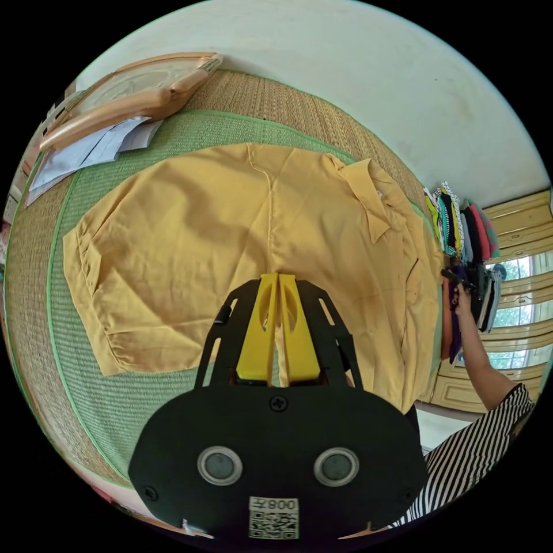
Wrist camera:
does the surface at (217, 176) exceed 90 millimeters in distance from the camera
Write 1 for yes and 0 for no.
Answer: 1
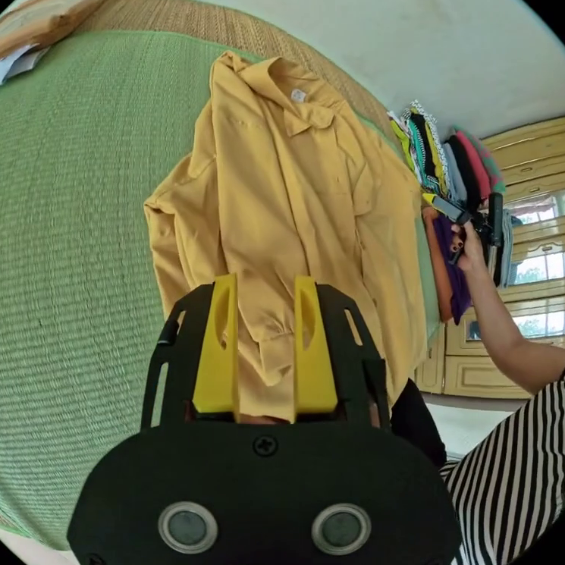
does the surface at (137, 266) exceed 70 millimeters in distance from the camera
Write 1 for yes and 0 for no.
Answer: 1
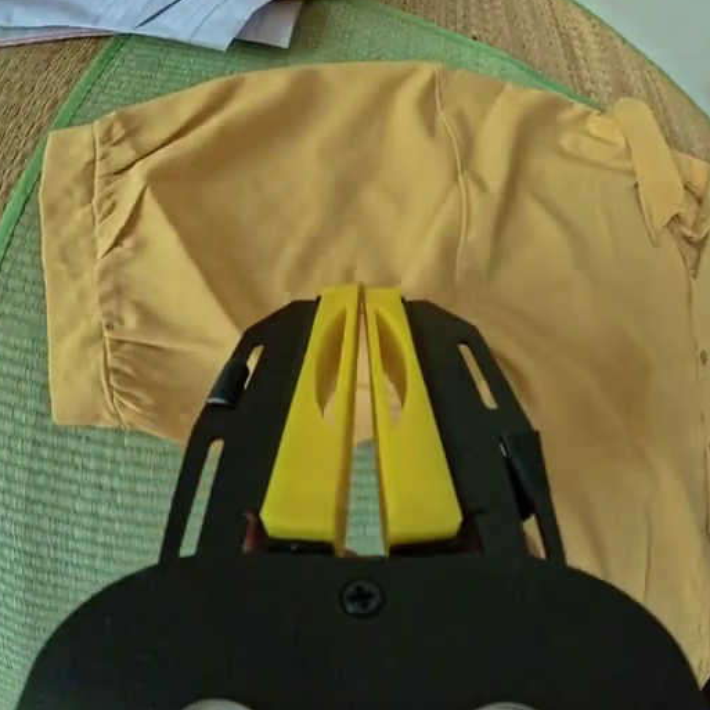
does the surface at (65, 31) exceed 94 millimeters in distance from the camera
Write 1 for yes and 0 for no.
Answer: 1
